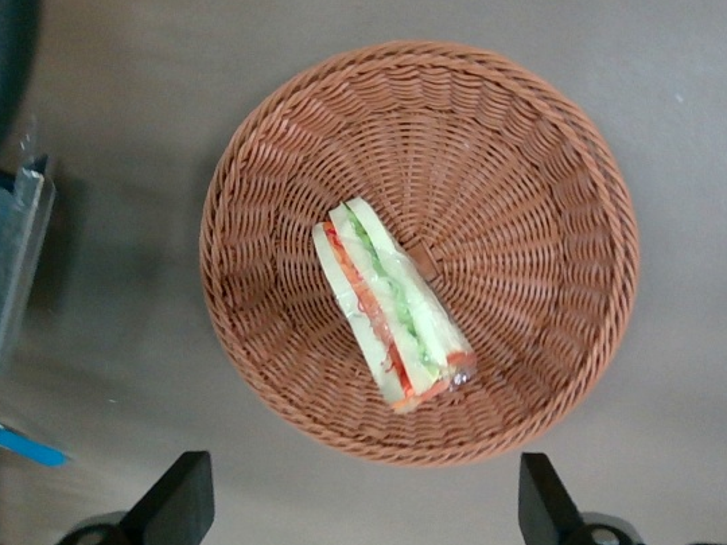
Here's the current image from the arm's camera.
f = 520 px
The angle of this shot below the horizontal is 72 deg.
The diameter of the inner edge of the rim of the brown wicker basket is 0.27 m.
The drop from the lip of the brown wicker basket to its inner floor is 0.04 m.
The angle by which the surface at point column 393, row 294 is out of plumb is 45 deg.
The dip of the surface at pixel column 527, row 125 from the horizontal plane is 61 deg.
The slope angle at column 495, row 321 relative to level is 3 deg.
